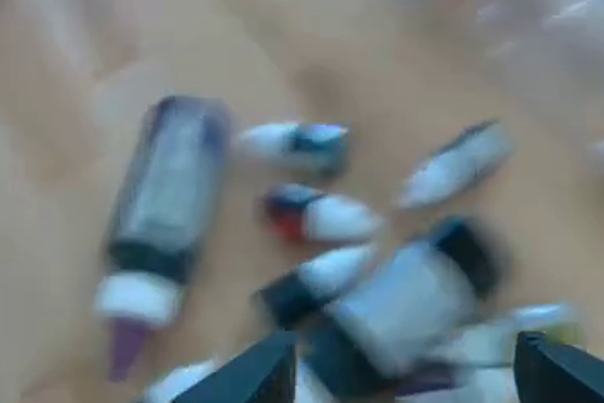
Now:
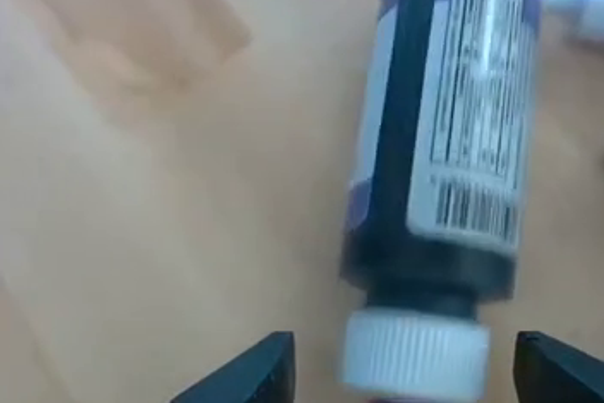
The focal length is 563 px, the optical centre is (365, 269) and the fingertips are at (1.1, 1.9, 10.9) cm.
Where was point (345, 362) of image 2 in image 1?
[102, 297]
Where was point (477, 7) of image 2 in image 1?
[178, 140]
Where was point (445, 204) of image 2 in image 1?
[148, 226]
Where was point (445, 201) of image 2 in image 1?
[147, 224]
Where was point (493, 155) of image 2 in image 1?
[175, 205]
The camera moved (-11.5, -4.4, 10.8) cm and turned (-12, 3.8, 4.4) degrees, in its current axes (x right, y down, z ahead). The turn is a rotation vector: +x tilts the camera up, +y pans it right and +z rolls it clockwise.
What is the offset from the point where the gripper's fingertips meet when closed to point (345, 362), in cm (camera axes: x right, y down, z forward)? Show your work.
In image 1: (102, 297)
Lens distortion: small
Without the rotation = (102, 297) rotated by (12, -3.8, -4.4) degrees = (51, 200)
Shift in x = 51 − 345 = -294 px
Pixels from centre = 51 − 365 = -314 px
Depth = (focal length × move right − pixels from centre × move ahead) / shift = (563 × (-11.5) − (-314) × 10.8) / (-294) = (-6474.5 − (-3391.2)) / (-294) = -3083.3 / (-294) = 10.5 cm
Right of the camera = (x − centre x) × depth / focal length = (345 − 365) × 10.5 / 563 = -0.4 cm
Down from the camera = (y − centre y) × depth / focal length = (362 − 269) × 10.5 / 563 = 1.7 cm
From the fingertips = (right, down, depth) − fingertips = (-0.4, 1.7, 10.5) − (1.1, 1.9, 10.9) = (-1.5, -0.2, -0.4) cm
Would the fingertips close on that exact spot? yes
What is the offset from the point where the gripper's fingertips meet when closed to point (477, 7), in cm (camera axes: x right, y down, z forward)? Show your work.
In image 1: (178, 140)
Lens distortion: small
Without the rotation = (178, 140) rotated by (12, -3.8, -4.4) degrees = (105, 21)
Shift in x = 105 − 477 = -372 px
Pixels from centre = 105 − 365 = -260 px
Depth = (focal length × move right − pixels from centre × move ahead) / shift = (563 × (-11.5) − (-260) × 10.8) / (-372) = (-6474.5 − (-2808)) / (-372) = -3666.5 / (-372) = 9.9 cm
Right of the camera = (x − centre x) × depth / focal length = (477 − 365) × 9.9 / 563 = 2.0 cm
Down from the camera = (y − centre y) × depth / focal length = (7 − 269) × 9.9 / 563 = -4.6 cm
From the fingertips = (right, down, depth) − fingertips = (2.0, -4.6, 9.9) − (1.1, 1.9, 10.9) = (0.9, -6.5, -1.0) cm
Would the fingertips close on that exact spot? no
